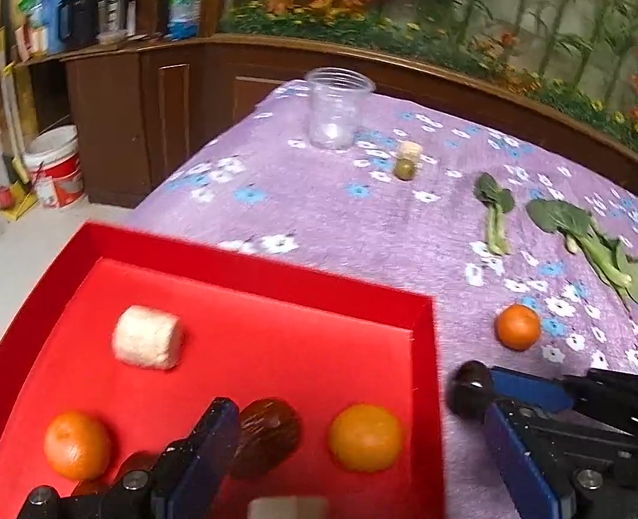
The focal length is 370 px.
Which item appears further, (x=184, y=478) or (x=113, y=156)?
(x=113, y=156)

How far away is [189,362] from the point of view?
7.51 inches

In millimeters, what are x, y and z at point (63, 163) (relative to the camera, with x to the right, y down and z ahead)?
(-1164, -462, 1352)

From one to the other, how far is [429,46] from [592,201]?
89.9 cm

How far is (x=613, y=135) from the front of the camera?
1.035m

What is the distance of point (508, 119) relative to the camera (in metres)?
1.104

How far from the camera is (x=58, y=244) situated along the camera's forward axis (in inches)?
51.30

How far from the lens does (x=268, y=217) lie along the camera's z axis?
31.1cm

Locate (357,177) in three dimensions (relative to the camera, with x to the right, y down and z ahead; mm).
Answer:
(39, -87, 382)

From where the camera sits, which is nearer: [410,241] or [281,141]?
[410,241]

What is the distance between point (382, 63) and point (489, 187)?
2.993 ft

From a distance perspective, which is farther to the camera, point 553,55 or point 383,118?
point 553,55

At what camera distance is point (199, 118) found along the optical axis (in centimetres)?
135.9

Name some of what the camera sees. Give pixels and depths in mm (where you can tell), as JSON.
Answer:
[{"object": "small green fruit", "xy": [403, 171], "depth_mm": 385}, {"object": "loose orange", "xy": [517, 326], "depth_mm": 223}, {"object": "clear plastic cup", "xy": [338, 107]}, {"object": "red tray", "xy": [257, 273], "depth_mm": 221}, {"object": "date", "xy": [266, 436], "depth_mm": 148}]

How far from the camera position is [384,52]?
111.3 cm

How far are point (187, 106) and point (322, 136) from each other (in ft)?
3.670

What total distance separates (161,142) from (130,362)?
1.377 metres

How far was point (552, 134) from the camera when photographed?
108.7 cm
